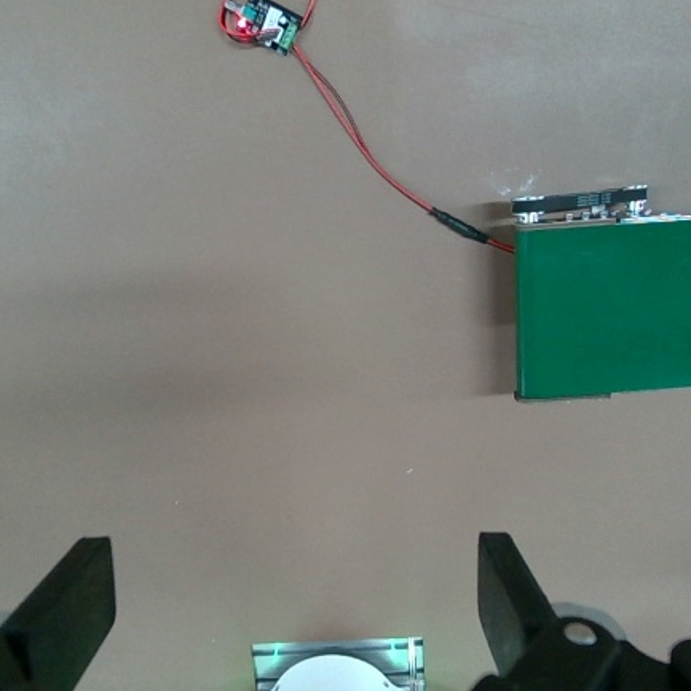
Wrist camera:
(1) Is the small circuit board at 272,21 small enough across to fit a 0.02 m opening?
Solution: no
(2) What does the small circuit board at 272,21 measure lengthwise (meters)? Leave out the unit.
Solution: 0.053
